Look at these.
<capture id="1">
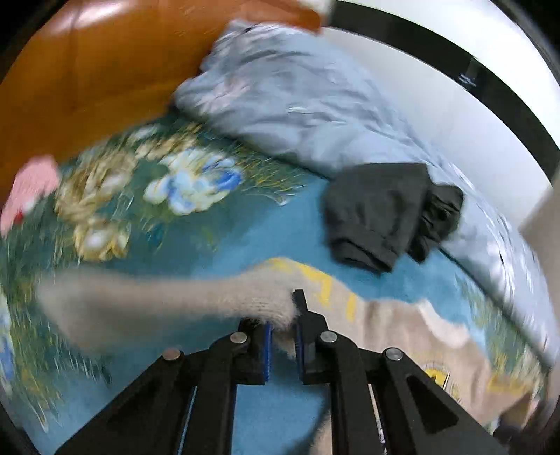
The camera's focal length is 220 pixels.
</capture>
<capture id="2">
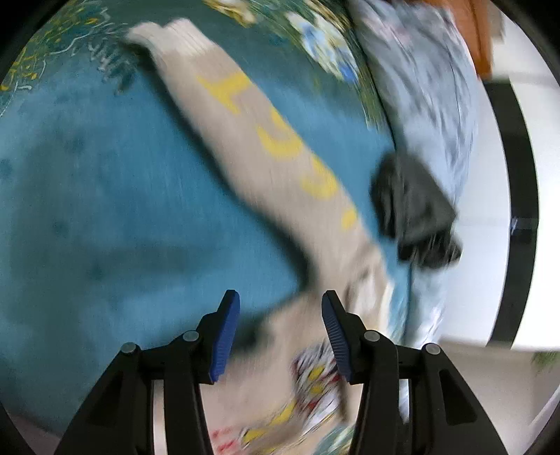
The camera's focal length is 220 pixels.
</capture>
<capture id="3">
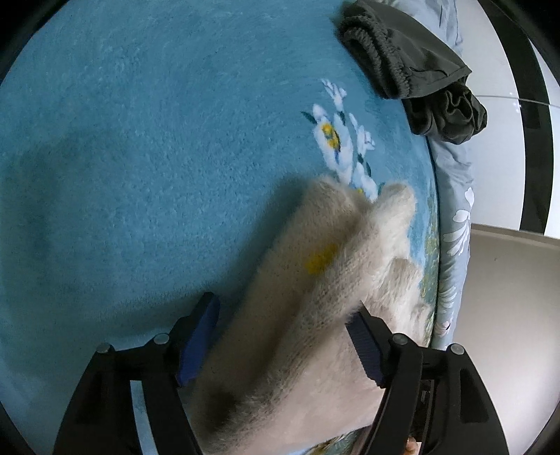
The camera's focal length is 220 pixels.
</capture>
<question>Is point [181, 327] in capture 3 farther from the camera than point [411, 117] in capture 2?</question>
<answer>Nope.</answer>
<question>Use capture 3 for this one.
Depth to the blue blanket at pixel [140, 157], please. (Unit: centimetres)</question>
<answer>8.1cm.</answer>
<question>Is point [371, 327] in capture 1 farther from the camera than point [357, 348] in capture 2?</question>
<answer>Yep.</answer>
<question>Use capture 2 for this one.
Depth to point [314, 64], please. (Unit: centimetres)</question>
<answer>25.3cm.</answer>
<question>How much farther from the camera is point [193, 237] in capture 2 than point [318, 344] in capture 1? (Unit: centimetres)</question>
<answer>8.0cm.</answer>
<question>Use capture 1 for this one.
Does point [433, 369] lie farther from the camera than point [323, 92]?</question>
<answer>Nope.</answer>
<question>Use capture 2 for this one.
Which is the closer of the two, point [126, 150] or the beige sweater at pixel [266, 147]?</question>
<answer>Point [126, 150].</answer>
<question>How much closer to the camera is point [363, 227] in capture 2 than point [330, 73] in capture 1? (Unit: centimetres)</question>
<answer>17.9cm.</answer>
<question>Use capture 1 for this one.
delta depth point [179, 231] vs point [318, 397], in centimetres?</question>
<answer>9.2cm.</answer>
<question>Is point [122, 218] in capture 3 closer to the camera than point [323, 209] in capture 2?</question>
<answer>Yep.</answer>
